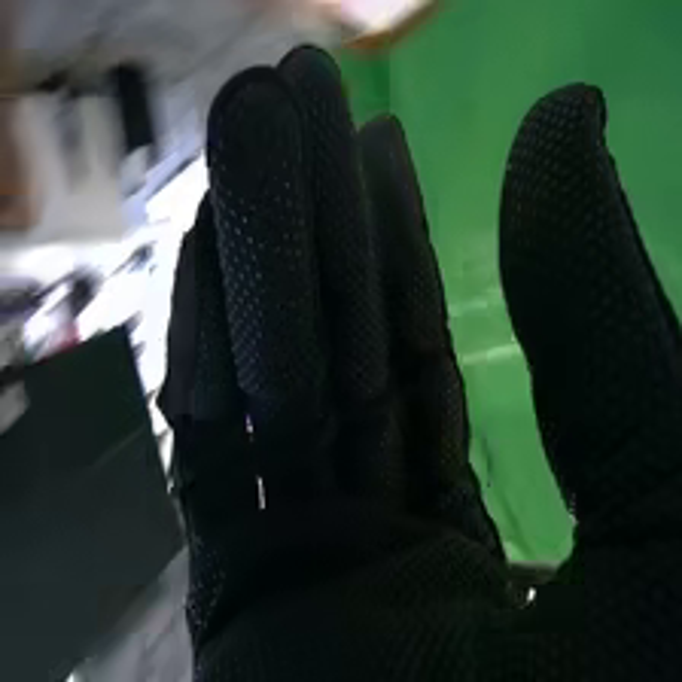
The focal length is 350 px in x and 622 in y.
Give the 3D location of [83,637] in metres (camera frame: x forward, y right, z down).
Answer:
(0.680, -0.520, 0.336)

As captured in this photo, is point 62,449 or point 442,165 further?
point 442,165

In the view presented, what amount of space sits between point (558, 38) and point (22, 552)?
1.487 m

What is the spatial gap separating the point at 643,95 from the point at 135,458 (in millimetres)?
1422

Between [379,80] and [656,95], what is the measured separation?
816 millimetres

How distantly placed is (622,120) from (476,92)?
408mm

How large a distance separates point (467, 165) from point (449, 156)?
0.067m

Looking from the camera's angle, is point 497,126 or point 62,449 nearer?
point 62,449

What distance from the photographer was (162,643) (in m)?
3.332

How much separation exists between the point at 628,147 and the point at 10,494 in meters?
1.532

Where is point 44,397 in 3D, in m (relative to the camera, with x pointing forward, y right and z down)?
(0.668, -0.589, 0.065)

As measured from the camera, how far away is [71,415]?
0.701m

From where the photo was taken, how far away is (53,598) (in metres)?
0.651

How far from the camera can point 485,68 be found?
112.4cm

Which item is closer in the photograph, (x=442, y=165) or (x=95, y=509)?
(x=95, y=509)

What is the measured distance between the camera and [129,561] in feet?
2.482

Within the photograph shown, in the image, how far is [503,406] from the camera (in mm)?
1213

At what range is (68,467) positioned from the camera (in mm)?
687

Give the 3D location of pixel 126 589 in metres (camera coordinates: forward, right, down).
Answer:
(0.746, -0.477, 0.309)

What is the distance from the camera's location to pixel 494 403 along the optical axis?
1.223 metres

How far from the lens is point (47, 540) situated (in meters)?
0.652
